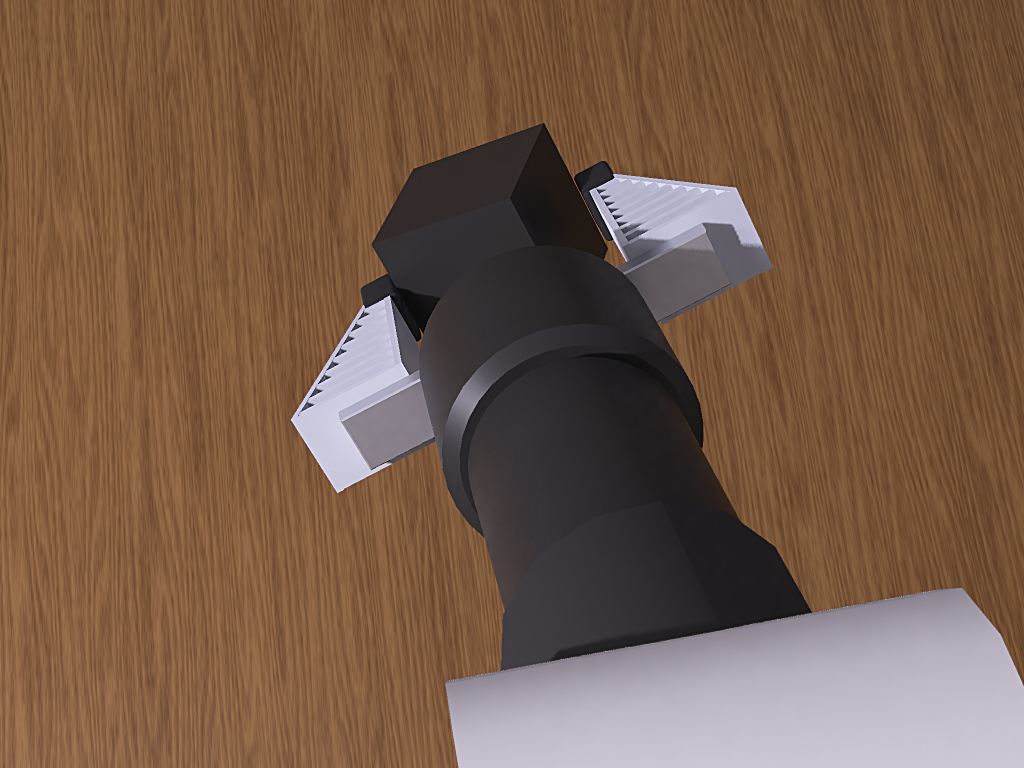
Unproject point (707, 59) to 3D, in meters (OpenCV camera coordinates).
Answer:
(0.185, -0.308, 1.739)

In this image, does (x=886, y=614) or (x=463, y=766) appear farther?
(x=886, y=614)

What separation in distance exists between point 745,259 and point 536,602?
17.5 cm

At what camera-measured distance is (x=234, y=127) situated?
1.72 meters

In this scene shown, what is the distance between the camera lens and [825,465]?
1594 millimetres

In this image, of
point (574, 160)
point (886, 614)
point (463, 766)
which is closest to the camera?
point (463, 766)

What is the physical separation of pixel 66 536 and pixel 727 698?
4.501ft

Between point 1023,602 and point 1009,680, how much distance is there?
4.368 feet

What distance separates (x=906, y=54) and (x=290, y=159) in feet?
1.94

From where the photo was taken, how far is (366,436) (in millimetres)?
487

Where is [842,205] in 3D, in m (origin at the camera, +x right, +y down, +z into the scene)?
(0.303, -0.164, 1.683)

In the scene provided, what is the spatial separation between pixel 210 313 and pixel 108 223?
134mm

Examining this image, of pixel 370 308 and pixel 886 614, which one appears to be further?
pixel 370 308

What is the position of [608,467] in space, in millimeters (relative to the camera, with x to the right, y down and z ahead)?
(19, 17, 370)

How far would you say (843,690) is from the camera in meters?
0.28

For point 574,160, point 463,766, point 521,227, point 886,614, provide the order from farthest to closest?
point 574,160, point 521,227, point 886,614, point 463,766

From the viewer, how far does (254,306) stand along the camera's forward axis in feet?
5.43

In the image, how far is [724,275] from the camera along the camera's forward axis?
0.48 m

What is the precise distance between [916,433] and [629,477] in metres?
1.28

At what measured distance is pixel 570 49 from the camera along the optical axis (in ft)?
5.73

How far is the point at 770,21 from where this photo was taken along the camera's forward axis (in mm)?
1753

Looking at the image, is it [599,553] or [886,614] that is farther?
[599,553]

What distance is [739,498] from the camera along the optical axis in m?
1.58
